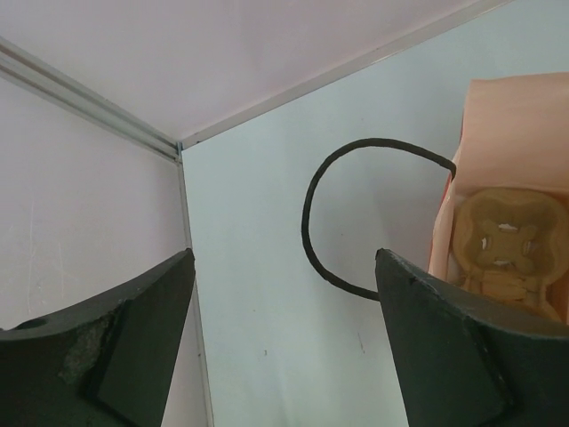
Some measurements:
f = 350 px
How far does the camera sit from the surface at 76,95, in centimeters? Approximately 48.4 centimeters
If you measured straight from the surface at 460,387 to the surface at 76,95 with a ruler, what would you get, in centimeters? Approximately 56.7 centimeters
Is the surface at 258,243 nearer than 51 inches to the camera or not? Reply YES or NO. YES
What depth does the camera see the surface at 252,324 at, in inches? Approximately 20.1 inches
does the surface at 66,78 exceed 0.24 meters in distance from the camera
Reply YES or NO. YES
